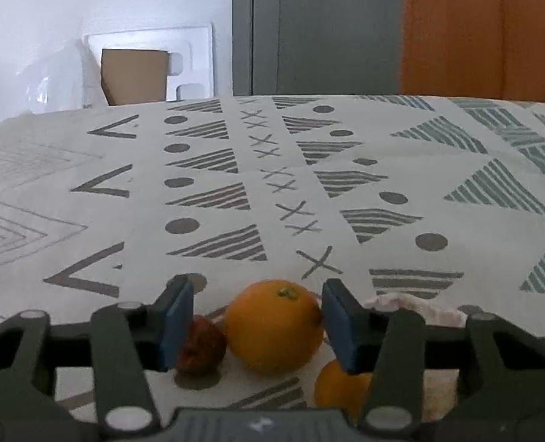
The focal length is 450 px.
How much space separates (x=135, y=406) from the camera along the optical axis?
65 millimetres

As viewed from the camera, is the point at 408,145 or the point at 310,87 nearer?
the point at 408,145

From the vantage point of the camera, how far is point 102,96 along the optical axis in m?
1.44

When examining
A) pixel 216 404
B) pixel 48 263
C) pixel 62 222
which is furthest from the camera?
pixel 62 222

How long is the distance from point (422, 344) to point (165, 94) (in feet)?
5.20

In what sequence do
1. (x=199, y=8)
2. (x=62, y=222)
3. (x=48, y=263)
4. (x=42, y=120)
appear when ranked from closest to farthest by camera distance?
(x=48, y=263), (x=62, y=222), (x=42, y=120), (x=199, y=8)

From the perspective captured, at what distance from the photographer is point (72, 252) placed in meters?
0.22

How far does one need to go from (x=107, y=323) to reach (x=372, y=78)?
1.70 m

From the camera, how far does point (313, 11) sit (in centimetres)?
146.6

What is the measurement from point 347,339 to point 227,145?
0.23 m

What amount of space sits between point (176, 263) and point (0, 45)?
5.431 feet

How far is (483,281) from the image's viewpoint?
0.21 meters

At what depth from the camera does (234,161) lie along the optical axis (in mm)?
303

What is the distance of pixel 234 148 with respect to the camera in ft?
1.04

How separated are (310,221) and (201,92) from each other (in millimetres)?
1439

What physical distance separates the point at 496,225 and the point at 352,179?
0.321 ft

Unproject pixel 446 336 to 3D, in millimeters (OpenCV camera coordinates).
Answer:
(40, 27, 95)

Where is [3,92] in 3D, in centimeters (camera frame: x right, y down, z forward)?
(-106.7, -49.2, 147.0)

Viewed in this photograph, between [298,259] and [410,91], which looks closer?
[298,259]

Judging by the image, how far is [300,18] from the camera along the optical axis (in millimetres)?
1475

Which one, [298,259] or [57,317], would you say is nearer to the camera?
[57,317]

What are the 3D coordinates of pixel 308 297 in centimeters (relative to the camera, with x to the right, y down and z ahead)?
(1.3, 2.9, 16.5)

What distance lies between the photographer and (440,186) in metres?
0.28
